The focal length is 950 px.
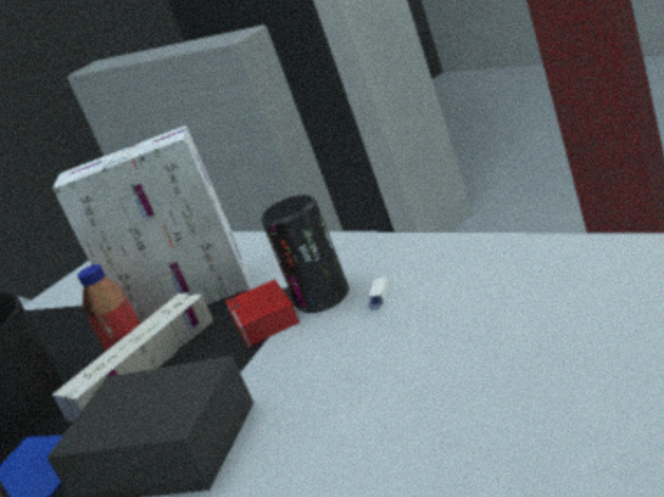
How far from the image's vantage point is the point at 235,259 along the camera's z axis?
46.31 inches

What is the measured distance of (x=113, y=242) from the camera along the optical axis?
1.150 m

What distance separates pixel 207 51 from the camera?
7.128 ft

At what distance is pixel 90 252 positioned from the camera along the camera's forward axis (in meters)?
1.152

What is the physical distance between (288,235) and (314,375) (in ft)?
0.540

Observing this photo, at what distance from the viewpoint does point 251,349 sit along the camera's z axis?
104.5 centimetres

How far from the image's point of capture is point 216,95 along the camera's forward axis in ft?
7.328

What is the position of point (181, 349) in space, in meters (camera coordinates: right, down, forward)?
(-0.178, 0.118, 1.106)

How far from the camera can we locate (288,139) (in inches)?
87.89

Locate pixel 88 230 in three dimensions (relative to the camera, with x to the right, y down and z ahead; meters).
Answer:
(-0.296, -0.022, 1.141)

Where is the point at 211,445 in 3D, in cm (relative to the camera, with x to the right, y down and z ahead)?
(-10.9, 17.8, 84.6)

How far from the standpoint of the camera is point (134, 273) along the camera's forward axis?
1168mm

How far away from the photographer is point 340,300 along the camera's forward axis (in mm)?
1068
